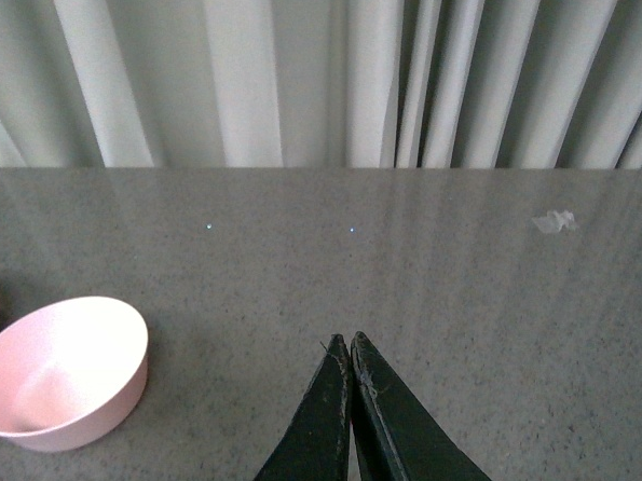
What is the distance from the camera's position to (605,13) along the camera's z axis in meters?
0.504

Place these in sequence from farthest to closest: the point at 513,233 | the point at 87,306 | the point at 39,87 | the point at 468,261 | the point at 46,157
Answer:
the point at 46,157 → the point at 39,87 → the point at 513,233 → the point at 468,261 → the point at 87,306

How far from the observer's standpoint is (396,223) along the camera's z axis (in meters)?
0.535

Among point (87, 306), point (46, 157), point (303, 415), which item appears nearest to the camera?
point (303, 415)

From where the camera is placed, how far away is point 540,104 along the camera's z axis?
0.596m

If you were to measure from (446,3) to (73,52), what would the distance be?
0.468m

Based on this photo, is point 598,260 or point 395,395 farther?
point 598,260

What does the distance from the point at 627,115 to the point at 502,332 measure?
16.41 inches

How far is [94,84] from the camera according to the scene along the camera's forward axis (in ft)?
1.874

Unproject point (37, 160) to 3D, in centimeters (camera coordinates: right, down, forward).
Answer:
(-43.6, -12.3, 65.0)

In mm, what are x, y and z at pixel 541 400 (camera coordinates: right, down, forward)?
(168, 123, 326)

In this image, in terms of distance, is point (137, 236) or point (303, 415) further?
point (137, 236)

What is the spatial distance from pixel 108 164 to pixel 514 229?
1.922 feet

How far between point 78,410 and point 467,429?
0.935ft

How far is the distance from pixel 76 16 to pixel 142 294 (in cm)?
35.9

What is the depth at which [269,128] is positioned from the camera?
610 mm

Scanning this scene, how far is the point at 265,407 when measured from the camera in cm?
31.7

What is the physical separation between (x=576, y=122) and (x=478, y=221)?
0.239 meters

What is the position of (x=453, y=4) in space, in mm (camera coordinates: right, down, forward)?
(156, -277, 509)

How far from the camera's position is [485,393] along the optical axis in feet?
1.086

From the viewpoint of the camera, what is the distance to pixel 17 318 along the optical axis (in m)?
0.387

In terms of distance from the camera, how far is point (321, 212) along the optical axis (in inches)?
21.78

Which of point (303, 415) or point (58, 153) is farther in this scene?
point (58, 153)
